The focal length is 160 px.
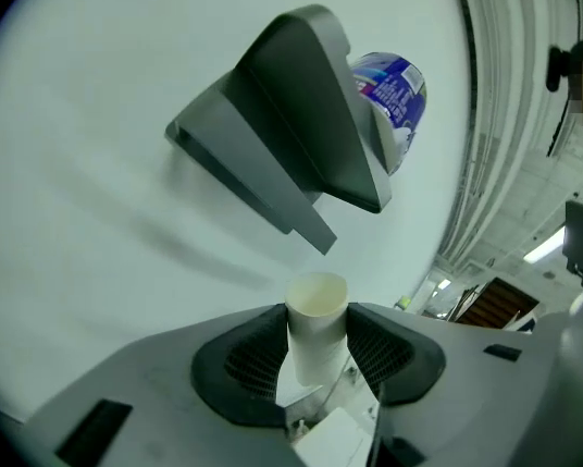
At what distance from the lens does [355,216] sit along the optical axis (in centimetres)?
28.2

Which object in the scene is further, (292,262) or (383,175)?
(292,262)

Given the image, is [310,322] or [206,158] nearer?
[310,322]

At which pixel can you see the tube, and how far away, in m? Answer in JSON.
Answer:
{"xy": [318, 311], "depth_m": 0.095}

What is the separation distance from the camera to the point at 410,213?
47.2 centimetres

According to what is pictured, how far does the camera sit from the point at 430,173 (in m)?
0.46

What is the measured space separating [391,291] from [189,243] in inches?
40.54

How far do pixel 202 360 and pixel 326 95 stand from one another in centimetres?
14.0

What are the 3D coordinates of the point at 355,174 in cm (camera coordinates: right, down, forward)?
(5.4, -5.1, 12.9)

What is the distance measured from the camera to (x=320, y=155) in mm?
148

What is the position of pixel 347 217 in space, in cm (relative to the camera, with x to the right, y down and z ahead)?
(9.6, -2.8, 27.1)

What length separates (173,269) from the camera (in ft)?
0.50

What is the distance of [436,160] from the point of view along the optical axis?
0.45 m

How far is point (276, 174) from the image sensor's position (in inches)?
3.20

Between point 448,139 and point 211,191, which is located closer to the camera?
point 211,191

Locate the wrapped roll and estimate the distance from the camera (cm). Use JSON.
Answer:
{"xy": [395, 101], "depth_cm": 7.8}

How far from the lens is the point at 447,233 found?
2.21m

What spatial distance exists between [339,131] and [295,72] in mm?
47

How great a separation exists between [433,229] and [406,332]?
137.1 centimetres

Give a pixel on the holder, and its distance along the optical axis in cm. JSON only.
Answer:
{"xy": [289, 120], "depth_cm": 13.0}
